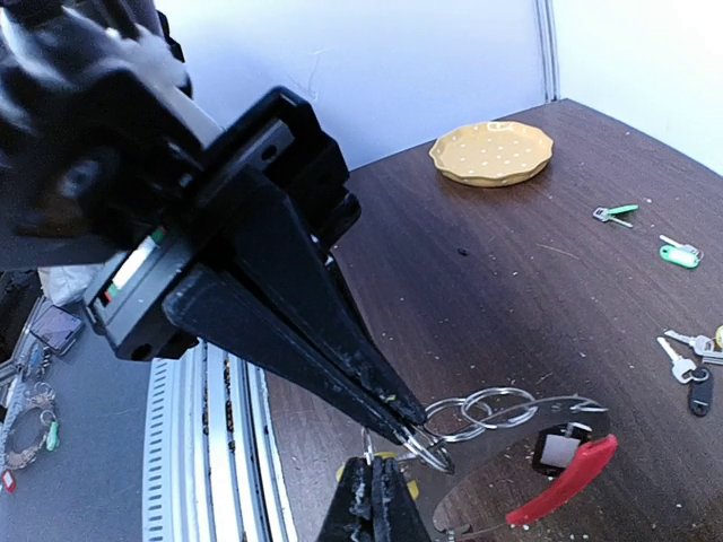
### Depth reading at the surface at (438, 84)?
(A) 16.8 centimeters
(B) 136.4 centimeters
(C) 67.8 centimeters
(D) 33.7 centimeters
C

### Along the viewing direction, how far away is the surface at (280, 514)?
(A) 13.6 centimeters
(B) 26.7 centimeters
B

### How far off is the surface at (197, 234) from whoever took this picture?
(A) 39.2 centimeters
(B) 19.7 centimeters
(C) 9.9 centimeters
C

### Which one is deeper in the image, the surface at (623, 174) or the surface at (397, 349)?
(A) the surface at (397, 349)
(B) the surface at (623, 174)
B

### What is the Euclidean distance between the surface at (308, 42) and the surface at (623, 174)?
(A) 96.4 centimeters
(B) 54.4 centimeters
B

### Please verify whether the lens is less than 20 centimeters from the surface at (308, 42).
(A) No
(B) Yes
A

